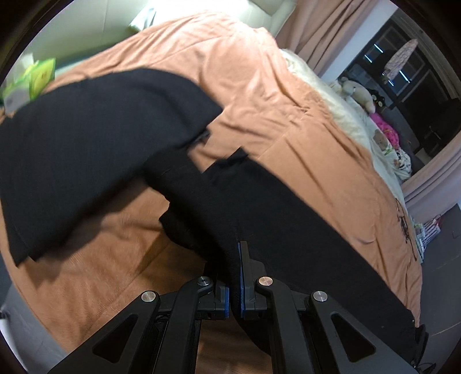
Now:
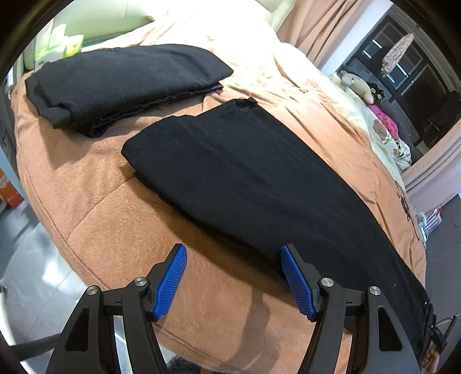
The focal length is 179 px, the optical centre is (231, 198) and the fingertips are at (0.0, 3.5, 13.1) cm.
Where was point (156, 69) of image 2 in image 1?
[117, 132]
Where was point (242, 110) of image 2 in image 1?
[228, 173]
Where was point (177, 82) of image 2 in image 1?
[145, 154]
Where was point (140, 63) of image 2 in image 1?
[100, 119]
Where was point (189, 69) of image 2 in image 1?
[165, 116]
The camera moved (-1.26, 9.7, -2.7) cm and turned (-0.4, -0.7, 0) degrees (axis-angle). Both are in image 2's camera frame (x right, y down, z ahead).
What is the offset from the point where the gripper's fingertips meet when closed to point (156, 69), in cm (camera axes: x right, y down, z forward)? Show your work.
Match in image 1: (117, 132)
Lens distortion: too large to triangulate
Depth by eye ≈ 17.0 cm
Right of the camera ≈ -9.7 cm
Down from the camera ≈ -16.7 cm
From the fingertips = (right, down, depth) - fingertips = (-9.7, -16.7, 17.0) - (0.0, 3.5, 13.1) = (-9.7, -20.2, 3.9) cm
Between the fingers? no
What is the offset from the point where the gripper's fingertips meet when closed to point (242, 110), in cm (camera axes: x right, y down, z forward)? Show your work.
Match in image 1: (228, 173)
Lens distortion: too large to triangulate
Depth by eye ≈ 23.2 cm
Right of the camera ≈ 1.6 cm
Down from the camera ≈ -12.7 cm
From the fingertips = (right, down, depth) - fingertips = (1.6, -12.7, 23.2) - (0.0, 3.5, 13.1) = (1.6, -16.2, 10.1) cm
Between the fingers? no
